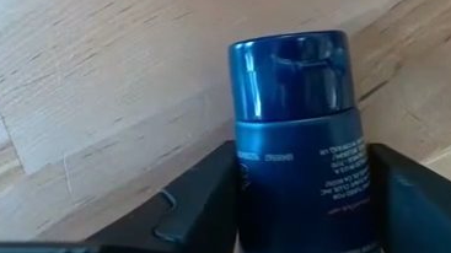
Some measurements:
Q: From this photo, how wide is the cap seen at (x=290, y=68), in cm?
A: 1.8 cm
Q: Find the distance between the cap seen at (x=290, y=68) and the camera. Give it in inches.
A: 3.4 in
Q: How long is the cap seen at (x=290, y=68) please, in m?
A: 0.028 m
